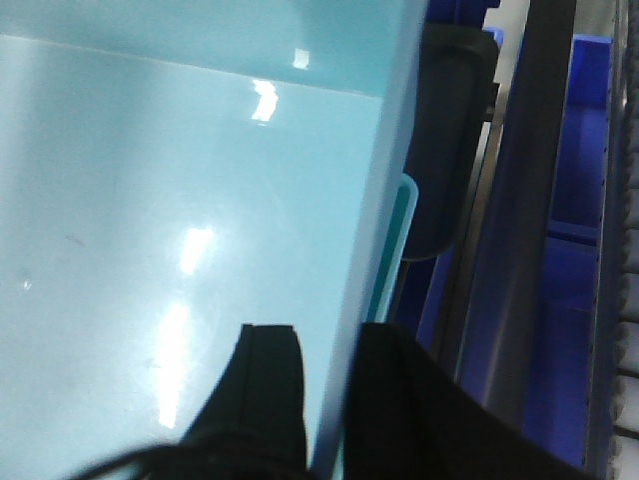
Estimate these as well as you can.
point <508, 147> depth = 14.8 in
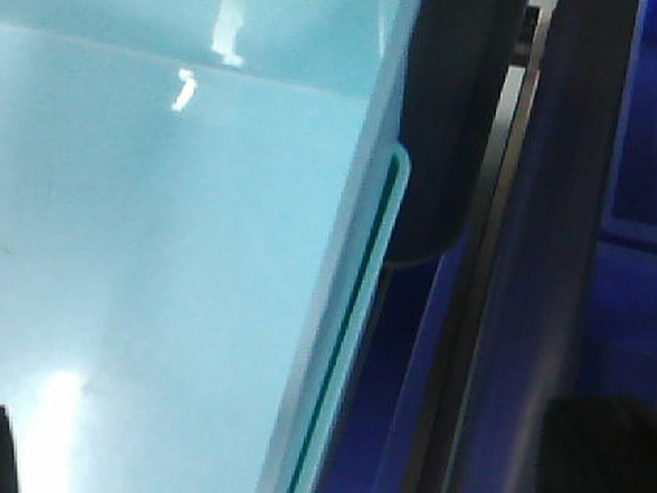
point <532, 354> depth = 12.3 in
